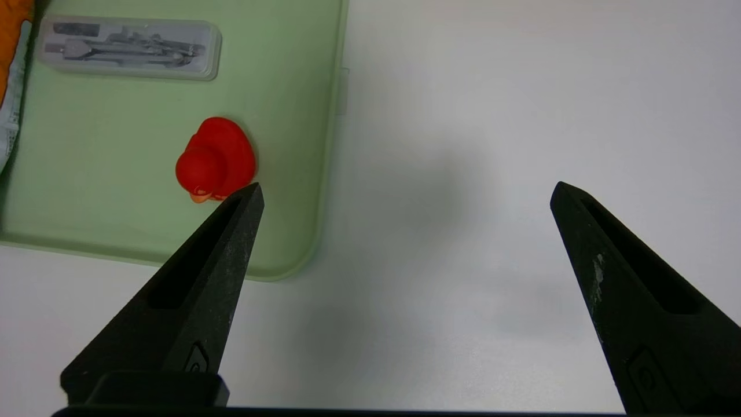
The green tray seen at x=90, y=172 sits 10.3 inches from the camera.
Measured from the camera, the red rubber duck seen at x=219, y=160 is 8.5 inches away.
